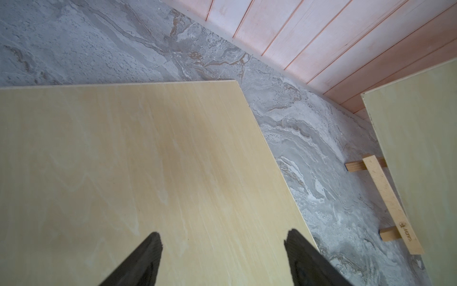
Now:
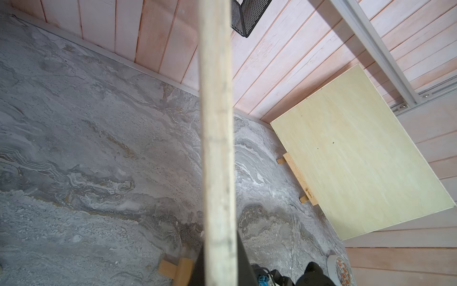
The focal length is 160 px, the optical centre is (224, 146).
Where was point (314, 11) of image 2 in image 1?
out of view
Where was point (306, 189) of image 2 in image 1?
[402, 224]
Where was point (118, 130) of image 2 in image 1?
[76, 75]
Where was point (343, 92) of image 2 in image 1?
out of view
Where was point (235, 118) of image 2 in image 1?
[288, 85]
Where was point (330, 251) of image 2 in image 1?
out of view
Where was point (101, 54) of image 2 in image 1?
out of view
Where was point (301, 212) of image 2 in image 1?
[381, 254]
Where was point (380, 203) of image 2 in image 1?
out of view
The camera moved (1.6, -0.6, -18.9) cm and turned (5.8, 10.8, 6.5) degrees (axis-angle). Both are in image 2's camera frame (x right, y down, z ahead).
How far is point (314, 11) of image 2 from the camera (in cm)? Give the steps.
Match in image 1: out of view, so can't triangulate
Depth by eye ≈ 37.4 cm
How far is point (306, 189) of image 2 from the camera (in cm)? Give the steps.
Match in image 1: (402, 224)
Lens distortion: small, but non-square pixels can throw off triangulation
Depth by eye ≈ 53.7 cm
